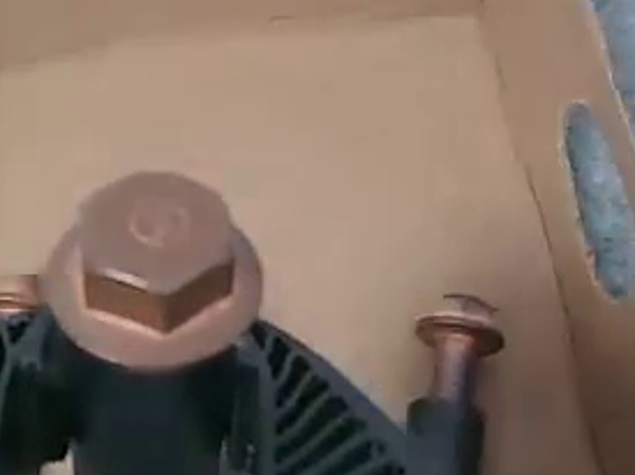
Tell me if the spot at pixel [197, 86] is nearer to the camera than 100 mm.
Nope.
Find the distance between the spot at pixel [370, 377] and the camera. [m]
0.267 m.
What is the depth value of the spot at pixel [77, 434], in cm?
12.2 cm.
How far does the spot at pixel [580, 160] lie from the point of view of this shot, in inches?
10.7 in.
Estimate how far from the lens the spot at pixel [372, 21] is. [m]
0.321 m.
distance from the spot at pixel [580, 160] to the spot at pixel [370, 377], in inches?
3.0 in.
